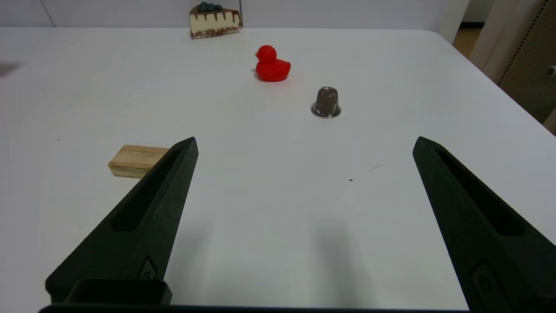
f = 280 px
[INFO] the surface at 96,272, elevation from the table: 12.9 centimeters
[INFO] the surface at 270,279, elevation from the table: 0.0 centimeters
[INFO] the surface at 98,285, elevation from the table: 13.1 centimeters
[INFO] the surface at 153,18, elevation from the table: 1.9 centimeters
